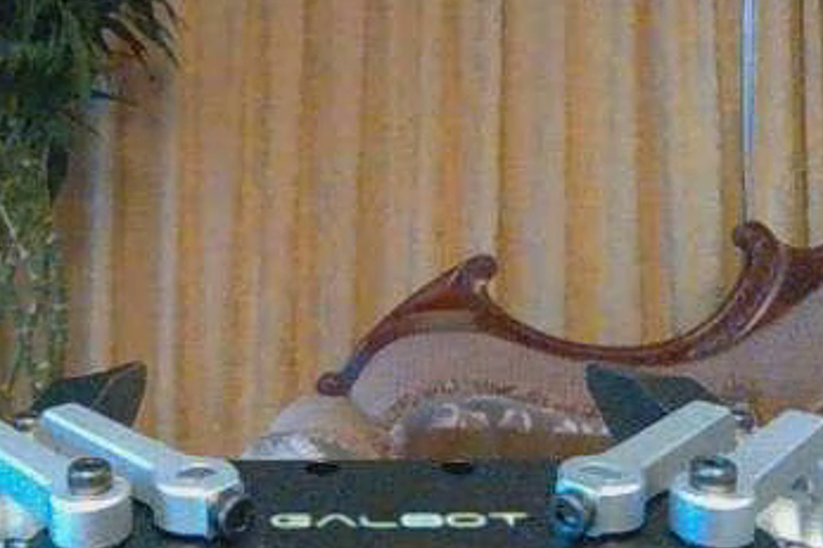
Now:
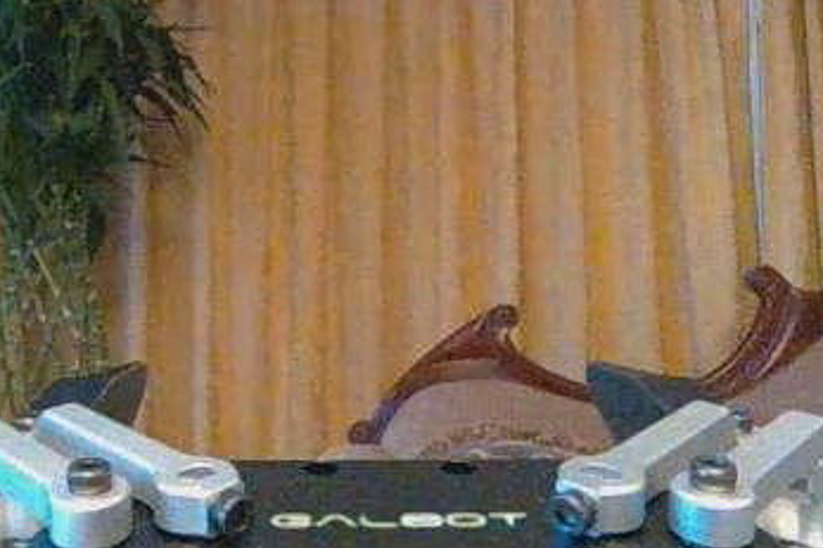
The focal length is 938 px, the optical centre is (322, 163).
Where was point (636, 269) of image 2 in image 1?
[618, 222]
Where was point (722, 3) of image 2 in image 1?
out of view
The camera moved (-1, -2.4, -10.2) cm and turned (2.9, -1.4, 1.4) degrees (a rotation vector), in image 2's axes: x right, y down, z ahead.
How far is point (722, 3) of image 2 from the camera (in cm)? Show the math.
Same point in image 1: out of view, so can't triangulate
Depth: about 256.2 cm
